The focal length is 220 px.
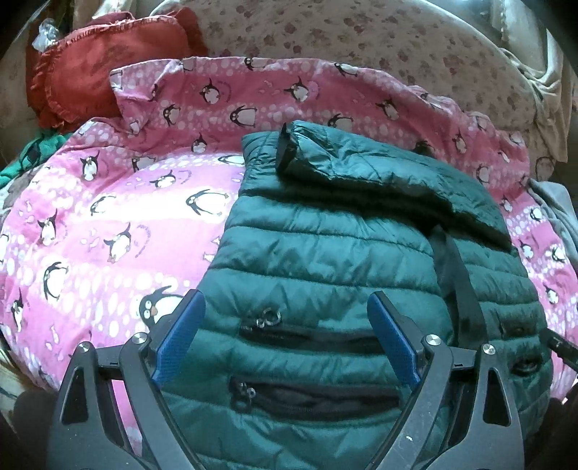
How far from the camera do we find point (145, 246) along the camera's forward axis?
19.7cm

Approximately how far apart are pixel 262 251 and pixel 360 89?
38.5 centimetres

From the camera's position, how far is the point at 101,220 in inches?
8.96

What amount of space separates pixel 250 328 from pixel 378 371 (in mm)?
91

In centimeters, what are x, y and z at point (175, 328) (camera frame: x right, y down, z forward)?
(-4.4, 3.6, 7.6)

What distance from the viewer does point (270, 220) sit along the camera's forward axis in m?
0.203

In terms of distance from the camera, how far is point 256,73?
1.164ft

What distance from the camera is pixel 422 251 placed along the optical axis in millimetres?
194

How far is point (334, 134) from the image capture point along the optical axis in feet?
0.910

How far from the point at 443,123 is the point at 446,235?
31.3cm

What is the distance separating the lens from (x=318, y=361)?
0.426ft

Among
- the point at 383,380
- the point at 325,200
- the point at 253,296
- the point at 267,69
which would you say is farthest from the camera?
the point at 267,69

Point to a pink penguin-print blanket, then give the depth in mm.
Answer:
(108, 216), 235 mm

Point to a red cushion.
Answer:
[90,79]

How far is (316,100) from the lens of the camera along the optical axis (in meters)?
0.369

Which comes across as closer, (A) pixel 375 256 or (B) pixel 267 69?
(A) pixel 375 256

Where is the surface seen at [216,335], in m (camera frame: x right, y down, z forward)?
(-0.046, 0.065, 0.133)

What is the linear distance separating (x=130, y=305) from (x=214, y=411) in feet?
0.370

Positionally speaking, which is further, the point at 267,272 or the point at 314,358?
the point at 267,272
